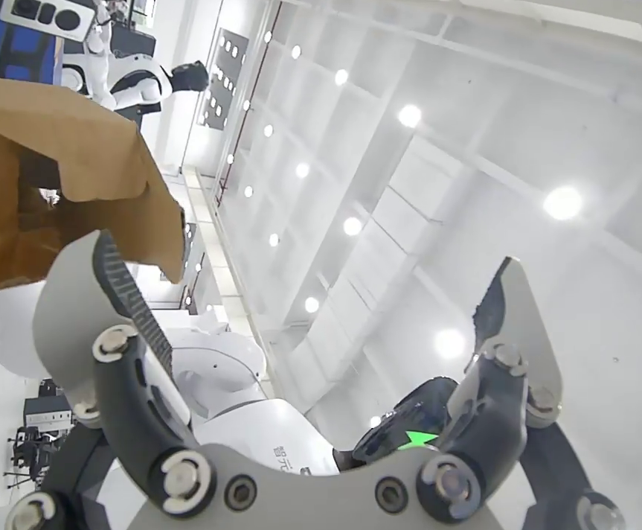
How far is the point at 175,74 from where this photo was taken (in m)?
2.14

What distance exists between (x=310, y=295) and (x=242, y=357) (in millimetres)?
6032

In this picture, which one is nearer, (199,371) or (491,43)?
(199,371)

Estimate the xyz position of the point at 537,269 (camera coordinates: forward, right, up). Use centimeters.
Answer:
(373.8, 227.5, -5.1)

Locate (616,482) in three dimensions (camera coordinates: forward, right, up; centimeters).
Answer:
(284.2, 241.6, -178.4)

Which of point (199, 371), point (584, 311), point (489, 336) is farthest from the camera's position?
point (584, 311)

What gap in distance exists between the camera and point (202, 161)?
8.17m

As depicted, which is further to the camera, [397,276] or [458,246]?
[397,276]

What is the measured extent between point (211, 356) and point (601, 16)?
180.75 inches

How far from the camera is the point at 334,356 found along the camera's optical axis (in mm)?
5894

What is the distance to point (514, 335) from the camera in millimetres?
94

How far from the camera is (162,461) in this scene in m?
0.07

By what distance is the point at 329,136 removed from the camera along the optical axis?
6043 millimetres

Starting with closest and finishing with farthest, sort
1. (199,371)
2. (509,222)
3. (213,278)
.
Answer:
(199,371) → (509,222) → (213,278)

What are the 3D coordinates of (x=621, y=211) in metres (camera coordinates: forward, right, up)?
(3.213, 2.791, 0.497)

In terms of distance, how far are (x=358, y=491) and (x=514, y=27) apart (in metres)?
5.48

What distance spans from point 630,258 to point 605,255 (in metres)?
0.22

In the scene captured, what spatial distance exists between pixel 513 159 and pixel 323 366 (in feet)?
13.63

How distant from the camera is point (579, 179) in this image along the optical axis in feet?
11.57

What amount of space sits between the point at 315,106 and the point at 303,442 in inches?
260.89

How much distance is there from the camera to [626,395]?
2933mm

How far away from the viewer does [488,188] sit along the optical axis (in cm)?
432.3

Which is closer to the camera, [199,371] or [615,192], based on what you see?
[199,371]
